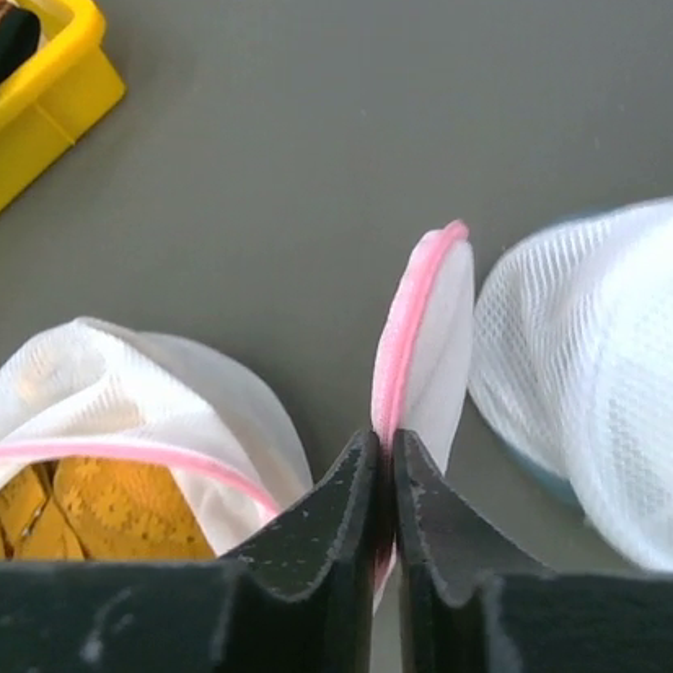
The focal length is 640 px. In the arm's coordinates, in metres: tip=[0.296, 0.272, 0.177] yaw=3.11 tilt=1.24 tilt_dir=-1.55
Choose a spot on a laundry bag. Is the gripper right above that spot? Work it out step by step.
Laundry bag: pixel (93, 390)
Going straight down, the gripper lands at: (444, 524)
Gap right in the image ≈ -0.127 m
Gap up in the image ≈ 0.043 m
Image right, in the arm's axes = (cos(yaw), sin(yaw)) = (cos(3.11), sin(3.11)) = (-1.000, 0.032)
Image up, in the arm's axes = (-sin(yaw), cos(yaw)) = (-0.032, -1.000)
Move = gap right * image right + gap up * image up = -0.127 * (-1.000, 0.032) + 0.043 * (-0.032, -1.000) = (0.126, -0.047) m
Goal = tip + move = (0.296, 0.272) + (0.126, -0.047) = (0.422, 0.225) m
Distance to move = sqrt(0.126^2 + (-0.047)^2) = 0.134 m
Lined up (within 0.02 m)? 0.134 >= 0.02, so no
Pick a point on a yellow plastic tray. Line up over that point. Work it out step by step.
Yellow plastic tray: pixel (67, 85)
Going straight down, the gripper lands at: (444, 524)
Gap right in the image ≈ -0.205 m
Gap up in the image ≈ 0.241 m
Image right, in the arm's axes = (cos(yaw), sin(yaw)) = (cos(3.11), sin(3.11)) = (-1.000, 0.032)
Image up, in the arm's axes = (-sin(yaw), cos(yaw)) = (-0.032, -1.000)
Move = gap right * image right + gap up * image up = -0.205 * (-1.000, 0.032) + 0.241 * (-0.032, -1.000) = (0.197, -0.248) m
Goal = tip + move = (0.296, 0.272) + (0.197, -0.248) = (0.493, 0.024) m
Distance to move = sqrt(0.197^2 + (-0.248)^2) = 0.317 m
Lined up to begin with (within 0.02 m)? 0.317 >= 0.02, so no
